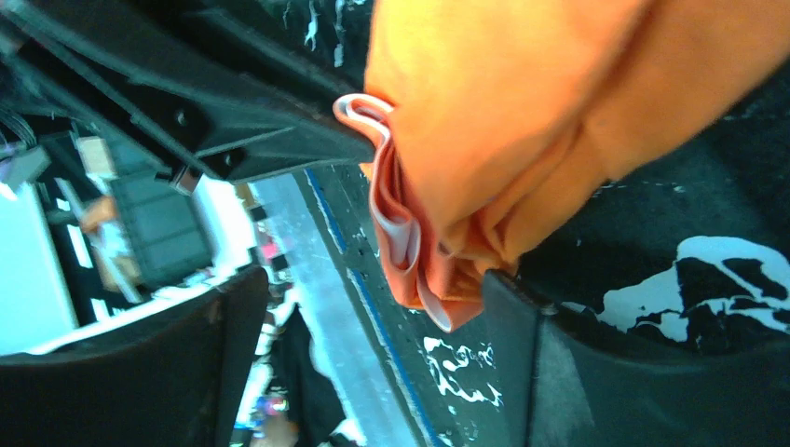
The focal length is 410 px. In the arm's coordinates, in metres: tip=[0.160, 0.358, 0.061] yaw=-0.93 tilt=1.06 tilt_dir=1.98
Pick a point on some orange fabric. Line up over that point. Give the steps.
Orange fabric: at (544, 92)
Spot straight below the gripper: (388, 269)
Offset right in the picture ~ 0.043 m
Offset up in the picture ~ 0.079 m
Picture right, in the arm's axes = (cos(yaw), sin(yaw)) = (cos(-0.93), sin(-0.93)) = (0.598, -0.802)
Picture up, in the arm's axes = (-sin(yaw), cos(yaw)) = (0.802, 0.598)
Move = offset right * picture right + offset up * picture up = 0.043 * (0.598, -0.802) + 0.079 * (0.802, 0.598) = (0.089, 0.013) m
Goal = tip + move = (0.160, 0.358) + (0.089, 0.013) = (0.249, 0.371) m
Length of the move = sqrt(0.089**2 + 0.013**2) = 0.090 m
Lined up already (within 0.02 m)? 0.090 >= 0.02, so no
